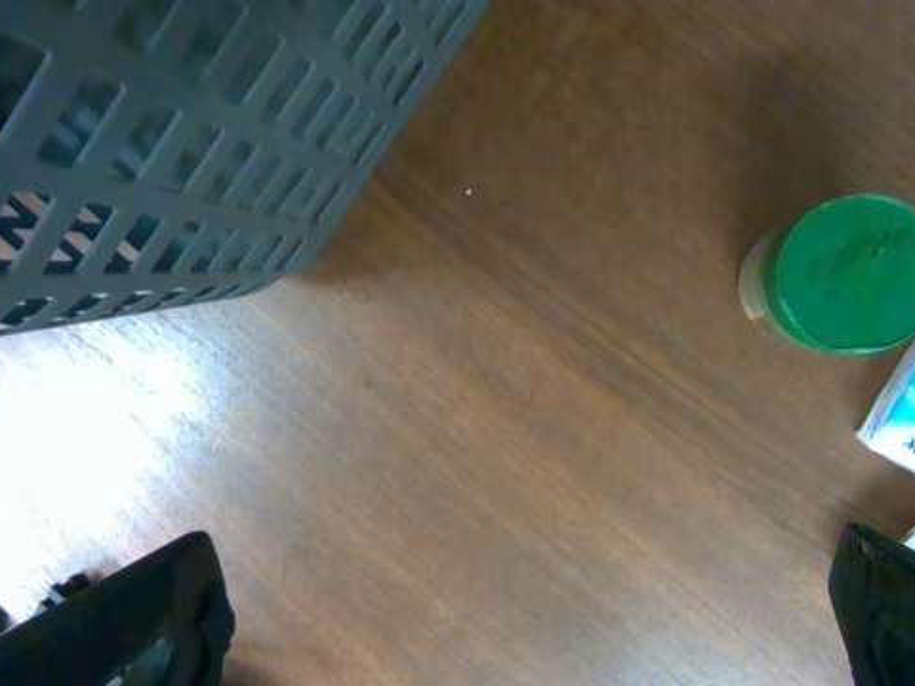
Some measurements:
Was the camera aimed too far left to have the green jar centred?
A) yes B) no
A
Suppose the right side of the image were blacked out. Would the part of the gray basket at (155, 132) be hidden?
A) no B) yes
A
